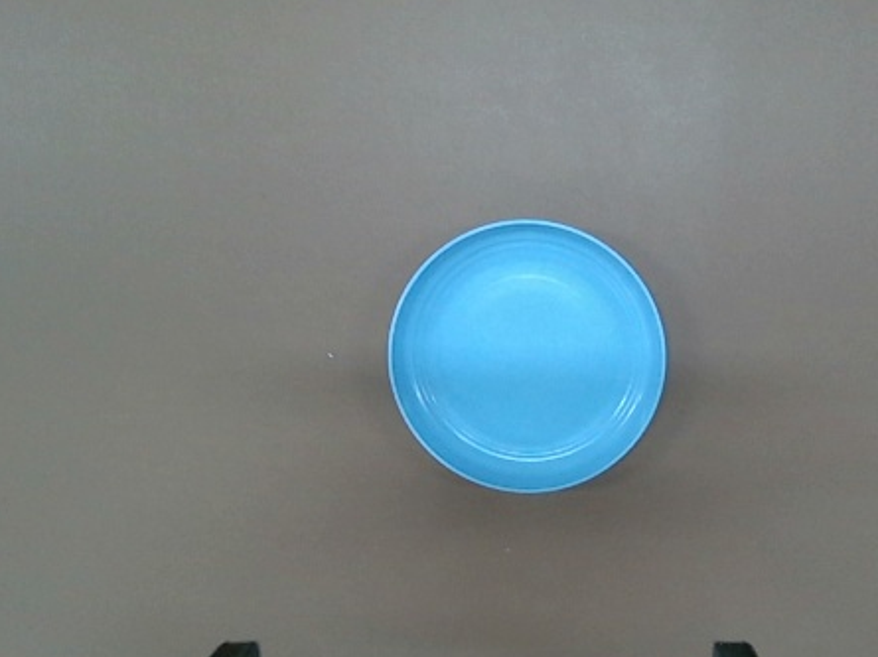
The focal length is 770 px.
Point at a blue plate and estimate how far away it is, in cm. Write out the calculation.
Position in the image: (527, 346)
Edges: (389, 357), (665, 357)
Apparent size = 665 - 389 = 276 px
Actual size ≈ 19.7 cm
Depth = focal length × actual size / apparent size = 770 × 19.7 / 276 = 55.0 cm
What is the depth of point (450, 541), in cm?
59.7
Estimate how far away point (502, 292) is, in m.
0.55
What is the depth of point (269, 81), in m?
0.54
